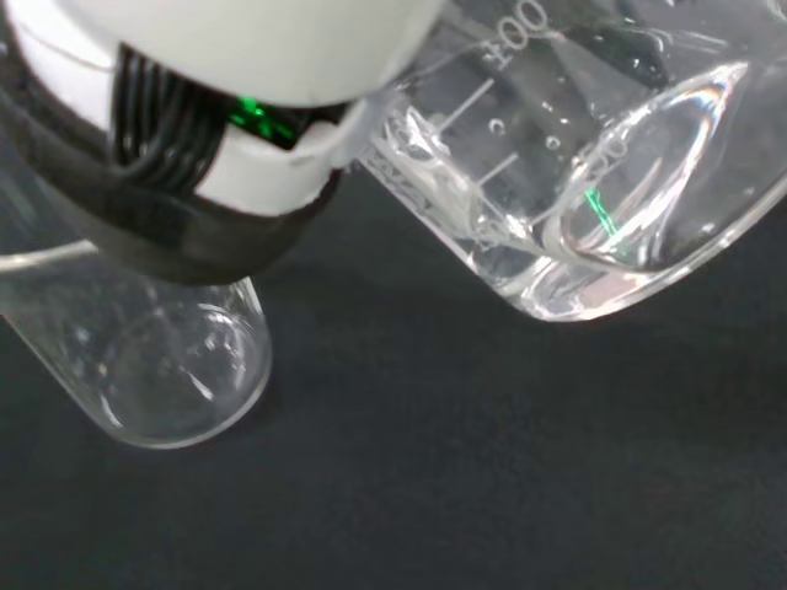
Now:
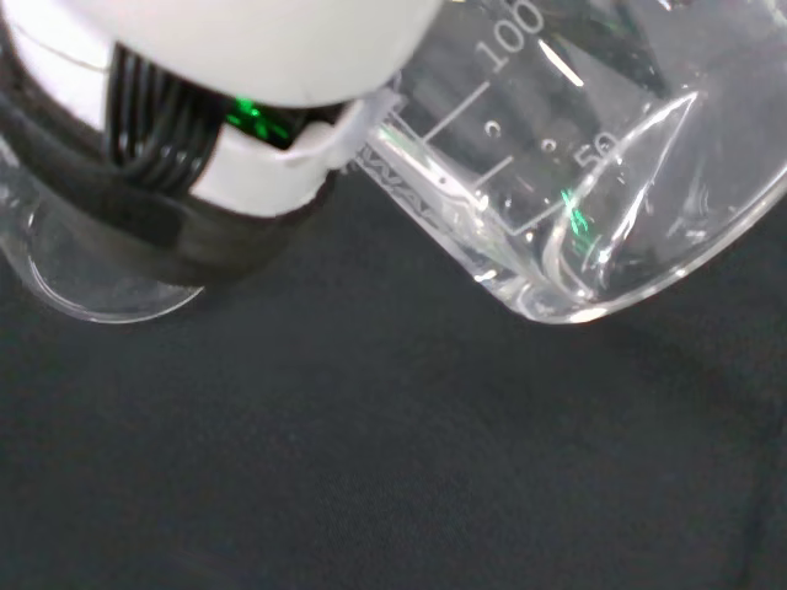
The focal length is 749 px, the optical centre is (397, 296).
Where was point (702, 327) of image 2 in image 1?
[761, 332]
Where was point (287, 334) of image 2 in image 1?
[340, 428]
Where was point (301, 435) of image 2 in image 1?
[367, 521]
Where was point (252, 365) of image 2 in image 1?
[312, 463]
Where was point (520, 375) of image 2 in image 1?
[576, 420]
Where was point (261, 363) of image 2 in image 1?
[319, 459]
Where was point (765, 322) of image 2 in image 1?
out of view
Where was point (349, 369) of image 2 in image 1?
[404, 448]
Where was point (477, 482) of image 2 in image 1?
[551, 535]
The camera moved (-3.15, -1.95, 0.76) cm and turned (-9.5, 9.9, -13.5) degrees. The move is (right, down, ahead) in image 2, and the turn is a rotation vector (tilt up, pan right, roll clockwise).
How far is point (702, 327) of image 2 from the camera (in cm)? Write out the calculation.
In image 1: (761, 332)
Lens distortion: small
Corrected for the turn = (761, 332) rotated by (9.5, -9.9, 13.5) degrees = (609, 274)
Shift in x = 609 - 702 = -93 px
Pixels from centre = 609 - 397 = 212 px
Depth = (focal length · move right - pixels from centre · move ahead) / shift = (749 · (-3.15) - 212 · 0.76) / (-93) = (-2359.35 - 161.12) / (-93) = -2520.47 / (-93) = 27.1 cm
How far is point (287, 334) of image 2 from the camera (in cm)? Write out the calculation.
In image 1: (340, 428)
Lens distortion: small
Corrected for the turn = (340, 428) rotated by (9.5, -9.9, 13.5) degrees = (194, 273)
Shift in x = 194 - 287 = -93 px
Pixels from centre = 194 - 397 = -203 px
Depth = (focal length · move right - pixels from centre · move ahead) / shift = (749 · (-3.15) - (-203) · 0.76) / (-93) = (-2359.35 - (-154.28)) / (-93) = -2205.07 / (-93) = 23.7 cm
